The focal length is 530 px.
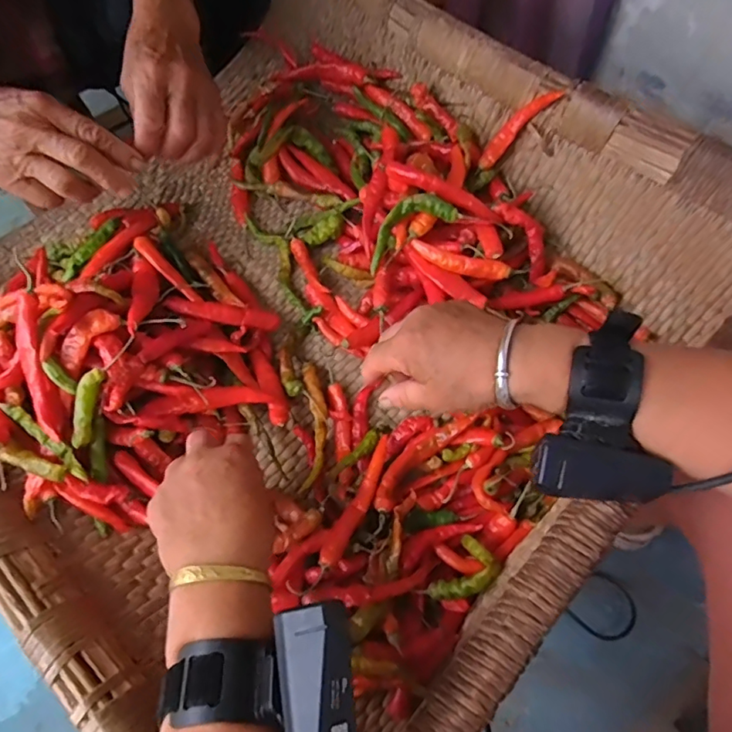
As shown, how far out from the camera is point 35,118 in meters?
0.393

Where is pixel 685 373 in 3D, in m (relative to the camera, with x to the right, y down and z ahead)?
(0.174, 0.004, 0.290)

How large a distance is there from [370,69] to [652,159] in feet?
0.977

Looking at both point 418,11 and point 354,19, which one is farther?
point 354,19

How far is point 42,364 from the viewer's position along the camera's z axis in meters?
0.393

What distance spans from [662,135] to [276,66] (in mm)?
411

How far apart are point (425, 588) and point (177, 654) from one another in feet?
0.567

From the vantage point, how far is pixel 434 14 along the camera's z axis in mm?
516

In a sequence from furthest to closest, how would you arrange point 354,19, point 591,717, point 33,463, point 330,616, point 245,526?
point 591,717 → point 354,19 → point 33,463 → point 245,526 → point 330,616

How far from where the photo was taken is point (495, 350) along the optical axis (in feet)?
1.020

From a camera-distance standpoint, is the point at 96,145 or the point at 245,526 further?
the point at 96,145

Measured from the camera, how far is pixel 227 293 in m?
0.485

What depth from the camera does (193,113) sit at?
1.450 feet

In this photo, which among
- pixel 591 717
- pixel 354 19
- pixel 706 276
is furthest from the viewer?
pixel 591 717

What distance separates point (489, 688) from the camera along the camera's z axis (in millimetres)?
289

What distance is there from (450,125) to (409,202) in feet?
0.428

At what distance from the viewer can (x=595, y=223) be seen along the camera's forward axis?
0.476 meters

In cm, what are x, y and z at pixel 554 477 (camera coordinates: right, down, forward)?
(10.5, 6.2, 29.7)

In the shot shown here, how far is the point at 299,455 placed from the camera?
1.497 feet

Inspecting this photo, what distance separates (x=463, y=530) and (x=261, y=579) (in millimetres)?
165

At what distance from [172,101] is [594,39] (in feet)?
1.795

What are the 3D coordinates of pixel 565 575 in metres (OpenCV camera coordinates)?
(0.116, 0.122, 0.309)
